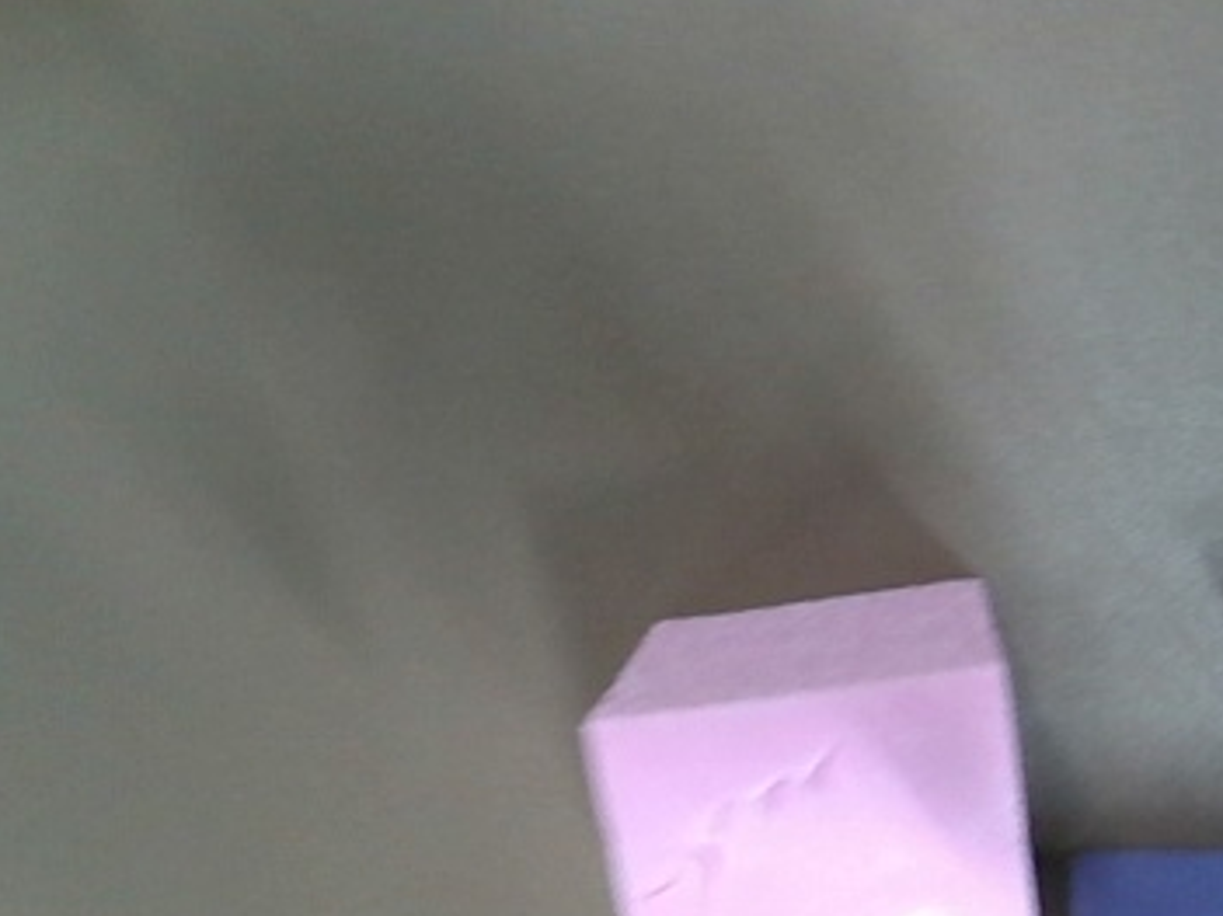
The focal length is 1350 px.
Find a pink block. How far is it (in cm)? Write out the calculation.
Pixel: (799, 767)
Endpoints: (610, 877), (1025, 824)
Span in the image = √((1025 − 610)² + (877 − 824)²) = 418 px
Real span ≈ 6.0 cm
Distance from the camera = focal length × real span / span in the image = 1350 × 6.0 / 418 = 19.4 cm
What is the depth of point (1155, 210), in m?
0.228
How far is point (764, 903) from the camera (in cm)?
19.3
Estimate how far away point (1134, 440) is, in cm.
23.5
